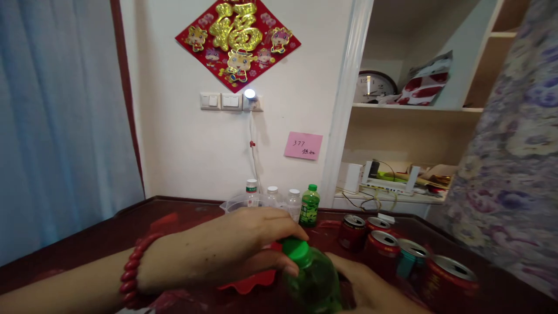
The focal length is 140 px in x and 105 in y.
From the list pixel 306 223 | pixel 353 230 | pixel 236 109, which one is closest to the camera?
pixel 353 230

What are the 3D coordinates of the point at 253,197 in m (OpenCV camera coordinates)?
(-0.079, 0.202, 0.515)

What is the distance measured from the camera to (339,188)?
0.682 meters

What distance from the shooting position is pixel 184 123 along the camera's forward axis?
22.95 inches

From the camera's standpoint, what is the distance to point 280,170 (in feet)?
1.982

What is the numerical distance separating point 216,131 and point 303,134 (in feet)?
1.194

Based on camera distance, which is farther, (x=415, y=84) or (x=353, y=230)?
(x=415, y=84)

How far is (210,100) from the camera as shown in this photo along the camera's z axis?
0.547 m

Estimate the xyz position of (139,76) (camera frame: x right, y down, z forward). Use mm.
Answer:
(-545, -427, 555)

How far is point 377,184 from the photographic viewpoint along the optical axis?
29.29 inches

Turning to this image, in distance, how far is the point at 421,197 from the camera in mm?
657

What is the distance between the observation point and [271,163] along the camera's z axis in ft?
1.973

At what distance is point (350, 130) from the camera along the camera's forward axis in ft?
3.774

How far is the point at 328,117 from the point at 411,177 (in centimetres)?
54.5

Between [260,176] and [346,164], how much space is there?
1.334 feet

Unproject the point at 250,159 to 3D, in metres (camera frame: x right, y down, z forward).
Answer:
(-0.102, 0.018, 0.589)

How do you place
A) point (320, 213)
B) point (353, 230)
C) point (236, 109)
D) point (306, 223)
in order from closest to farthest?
point (353, 230) < point (306, 223) < point (236, 109) < point (320, 213)

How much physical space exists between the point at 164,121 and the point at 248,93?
41.5cm

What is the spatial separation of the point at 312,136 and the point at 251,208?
486 mm

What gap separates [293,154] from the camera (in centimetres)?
58.2

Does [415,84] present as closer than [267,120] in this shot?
No

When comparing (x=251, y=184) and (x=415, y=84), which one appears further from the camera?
(x=415, y=84)

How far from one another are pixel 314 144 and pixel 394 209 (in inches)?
22.02
